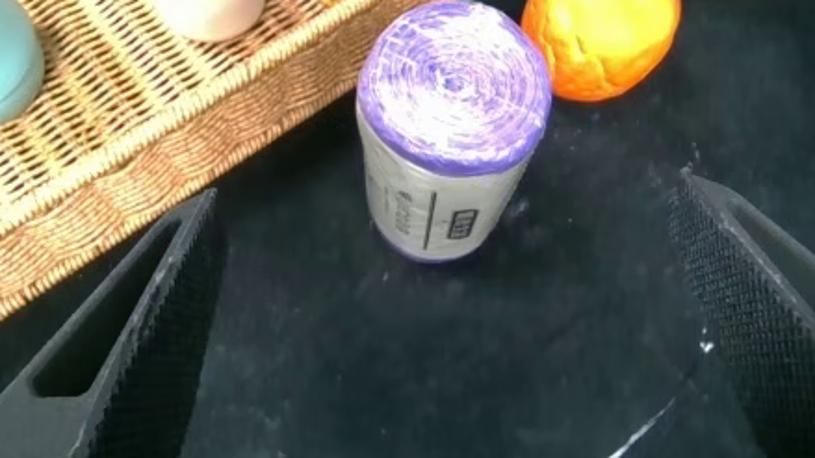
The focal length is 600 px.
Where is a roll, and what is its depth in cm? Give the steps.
Location: (453, 88)
Endpoints: (359, 85), (524, 170)
Size in the image = sqrt((524 - 359)**2 + (170 - 85)**2) = 186 px
Physical size ~ 6.1 cm
Distance from the camera = focal length * physical size / size in the image = 600 * 6.1 / 186 = 19.7 cm
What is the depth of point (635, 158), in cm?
31.7
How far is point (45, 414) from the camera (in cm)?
7.2
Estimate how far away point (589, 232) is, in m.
0.30
